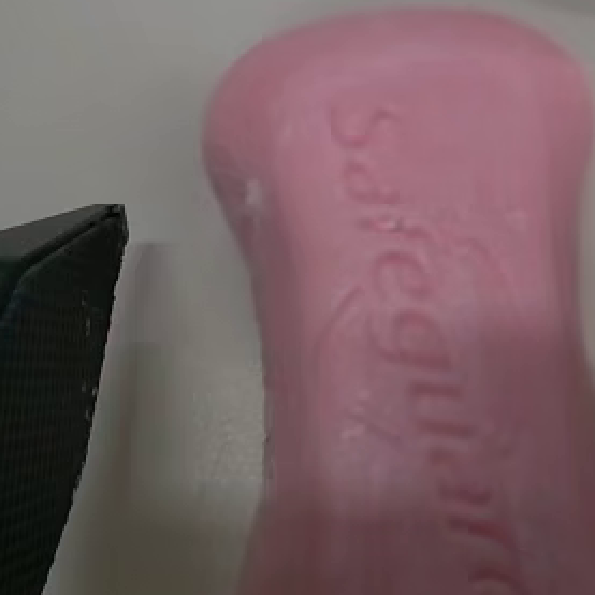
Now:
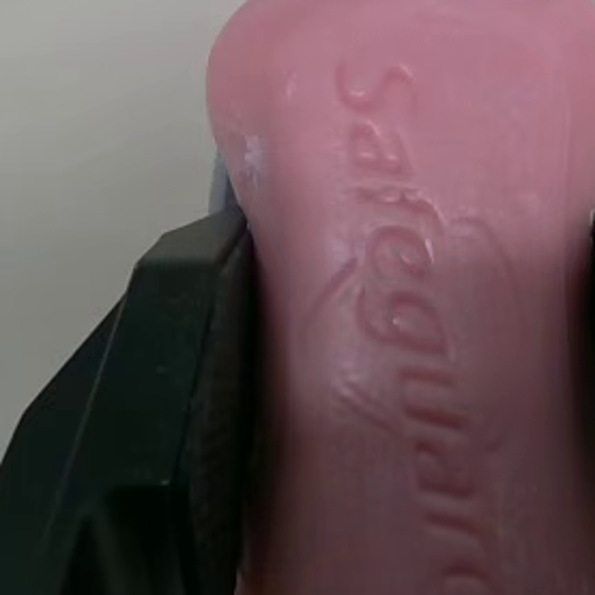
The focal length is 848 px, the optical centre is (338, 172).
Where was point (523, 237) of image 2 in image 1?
moved
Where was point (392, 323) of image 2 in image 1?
moved
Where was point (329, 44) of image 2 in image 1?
moved
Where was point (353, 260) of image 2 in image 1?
moved
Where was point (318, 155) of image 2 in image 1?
moved
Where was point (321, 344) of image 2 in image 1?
moved
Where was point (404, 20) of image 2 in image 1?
moved
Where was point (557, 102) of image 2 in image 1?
moved
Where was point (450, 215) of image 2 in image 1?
moved
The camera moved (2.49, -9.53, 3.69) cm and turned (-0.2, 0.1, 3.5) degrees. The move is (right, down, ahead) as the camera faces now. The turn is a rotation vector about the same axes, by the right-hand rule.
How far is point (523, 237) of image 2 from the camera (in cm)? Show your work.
Match in image 1: it moved, so can't triangulate
Depth ≈ 7.8 cm
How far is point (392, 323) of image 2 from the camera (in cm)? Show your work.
Match in image 1: it moved, so can't triangulate
Depth ≈ 7.5 cm
